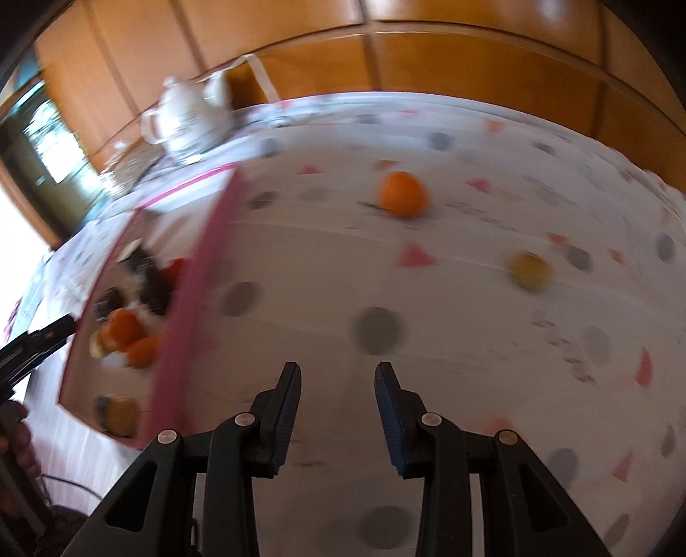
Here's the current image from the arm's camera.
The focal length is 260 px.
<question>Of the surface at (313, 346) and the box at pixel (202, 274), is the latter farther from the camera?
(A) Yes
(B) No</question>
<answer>(A)</answer>
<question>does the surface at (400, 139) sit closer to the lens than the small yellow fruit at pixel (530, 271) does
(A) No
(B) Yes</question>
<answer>(A)</answer>
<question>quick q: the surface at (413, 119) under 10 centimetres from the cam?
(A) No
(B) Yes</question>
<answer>(A)</answer>
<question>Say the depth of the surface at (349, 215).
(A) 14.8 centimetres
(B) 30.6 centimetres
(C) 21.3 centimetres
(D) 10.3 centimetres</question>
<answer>(C)</answer>
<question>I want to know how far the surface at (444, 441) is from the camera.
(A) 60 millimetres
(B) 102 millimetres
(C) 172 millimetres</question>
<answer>(A)</answer>
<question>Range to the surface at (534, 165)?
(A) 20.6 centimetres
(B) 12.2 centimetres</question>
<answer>(A)</answer>
